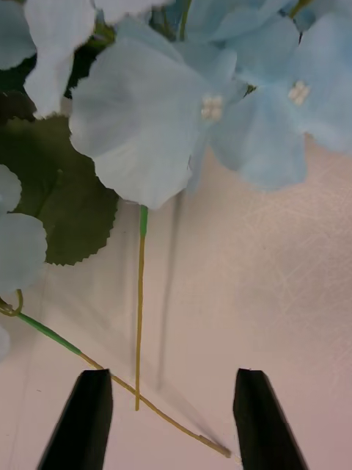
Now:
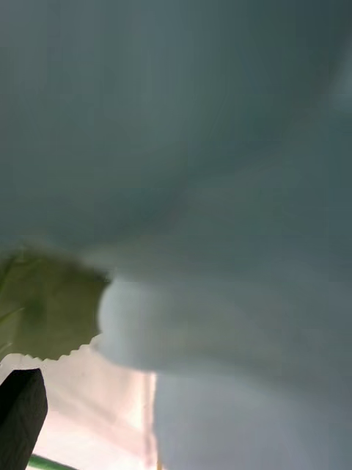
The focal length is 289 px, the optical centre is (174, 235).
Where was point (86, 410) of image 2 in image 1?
[89, 318]
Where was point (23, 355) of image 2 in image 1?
[50, 263]
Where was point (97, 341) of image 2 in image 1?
[102, 254]
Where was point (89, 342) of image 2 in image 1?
[95, 253]
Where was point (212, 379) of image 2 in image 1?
[181, 292]
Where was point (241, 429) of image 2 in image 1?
[204, 342]
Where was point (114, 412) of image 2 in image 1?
[109, 320]
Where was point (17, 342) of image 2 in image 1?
[47, 252]
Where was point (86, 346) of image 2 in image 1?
[94, 259]
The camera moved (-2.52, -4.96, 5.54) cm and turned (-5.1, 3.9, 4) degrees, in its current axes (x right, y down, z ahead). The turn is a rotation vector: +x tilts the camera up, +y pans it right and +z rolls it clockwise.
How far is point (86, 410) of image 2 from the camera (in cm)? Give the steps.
Same point in image 1: (89, 318)
Lens distortion: small
Corrected for the turn = (89, 318) rotated by (5.1, -3.9, -4) degrees = (75, 299)
Parallax in y = 299 − 410 = -111 px
Pixels from centre = 299 − 235 = 64 px
Depth = (focal length × move down − pixels from centre × move ahead) ÷ parallax = (289 × (-4.96) − 64 × 5.54) ÷ (-111) = (-1433.44 − 354.56) ÷ (-111) = -1788 ÷ (-111) = 16.1 cm
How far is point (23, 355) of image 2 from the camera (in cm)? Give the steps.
Same point in image 1: (50, 263)
Lens distortion: small
Corrected for the turn = (50, 263) rotated by (5.1, -3.9, -4) degrees = (28, 247)
Parallax in y = 247 − 355 = -108 px
Pixels from centre = 247 − 235 = 12 px
Depth = (focal length × move down − pixels from centre × move ahead) ÷ parallax = (289 × (-4.96) − 12 × 5.54) ÷ (-108) = (-1433.44 − 66.48) ÷ (-108) = -1499.92 ÷ (-108) = 13.9 cm
